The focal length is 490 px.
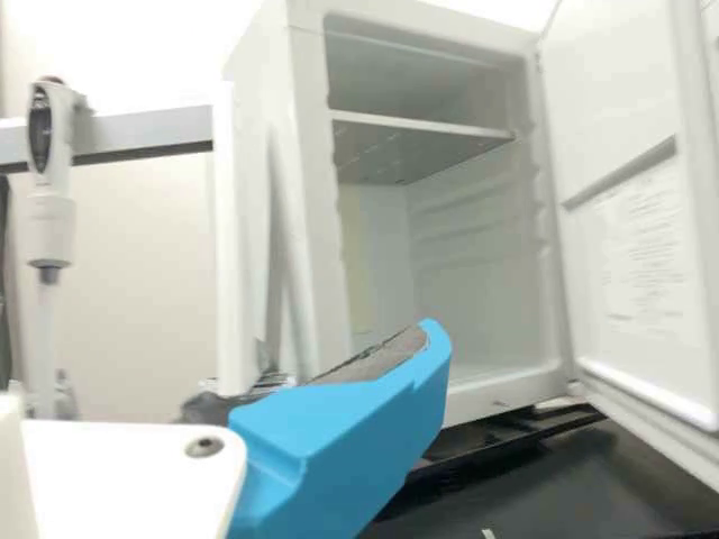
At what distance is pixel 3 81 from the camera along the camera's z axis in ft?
3.024

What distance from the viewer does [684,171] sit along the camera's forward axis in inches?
11.81

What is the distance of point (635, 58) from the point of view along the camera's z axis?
0.362m

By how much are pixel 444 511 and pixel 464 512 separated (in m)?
0.016

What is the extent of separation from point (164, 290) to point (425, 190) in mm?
556

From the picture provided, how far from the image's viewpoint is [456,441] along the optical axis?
0.491 meters

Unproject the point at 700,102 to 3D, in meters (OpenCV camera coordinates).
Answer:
(0.194, -0.096, 0.285)

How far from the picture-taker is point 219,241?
0.396 metres

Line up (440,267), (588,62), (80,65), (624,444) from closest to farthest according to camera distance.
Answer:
1. (588,62)
2. (624,444)
3. (440,267)
4. (80,65)

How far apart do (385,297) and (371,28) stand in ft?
1.361

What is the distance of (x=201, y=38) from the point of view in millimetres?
947

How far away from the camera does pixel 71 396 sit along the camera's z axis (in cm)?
51.3

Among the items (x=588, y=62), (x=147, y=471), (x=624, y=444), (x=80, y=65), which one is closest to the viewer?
(x=147, y=471)

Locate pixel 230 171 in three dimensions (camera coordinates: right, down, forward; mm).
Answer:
(-106, -78, 391)

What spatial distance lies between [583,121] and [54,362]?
0.511 meters

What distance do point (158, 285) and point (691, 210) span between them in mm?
913

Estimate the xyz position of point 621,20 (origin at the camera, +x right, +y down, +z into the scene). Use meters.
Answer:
(0.197, -0.190, 0.378)

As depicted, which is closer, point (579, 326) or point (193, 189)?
point (579, 326)

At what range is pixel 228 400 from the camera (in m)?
0.374

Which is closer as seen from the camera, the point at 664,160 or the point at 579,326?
the point at 664,160

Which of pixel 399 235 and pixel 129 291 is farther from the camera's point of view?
pixel 129 291

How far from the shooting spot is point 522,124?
60.4cm

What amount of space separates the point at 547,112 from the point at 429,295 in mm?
326
